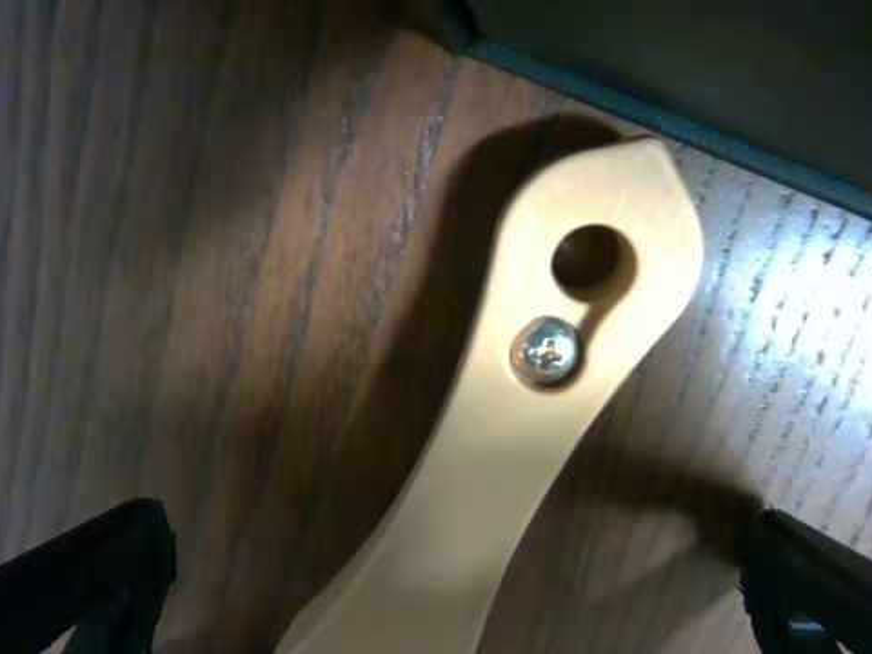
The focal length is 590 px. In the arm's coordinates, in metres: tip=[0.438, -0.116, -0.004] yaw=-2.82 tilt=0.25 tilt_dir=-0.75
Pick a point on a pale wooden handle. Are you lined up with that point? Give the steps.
Pale wooden handle: at (533, 418)
Going straight down, the gripper lands at: (456, 536)
Error right in the picture ≈ 0.011 m
Error up in the picture ≈ 0.025 m
Picture right, in the arm's axes = (cos(yaw), sin(yaw)) = (cos(-2.82), sin(-2.82)) = (-0.949, -0.316)
Picture up, in the arm's axes = (-sin(yaw), cos(yaw)) = (0.316, -0.949)
Move = error right × picture right + error up × picture up = 0.011 × (-0.949, -0.316) + 0.025 × (0.316, -0.949) = (-0.003, -0.027) m
New position = tip + move = (0.438, -0.116) + (-0.003, -0.027) = (0.435, -0.143) m
Distance to move = √((-0.003)² + (-0.027)²) = 0.027 m
Lined up (within 0.02 m)? 0.027 ≥ 0.02, so no
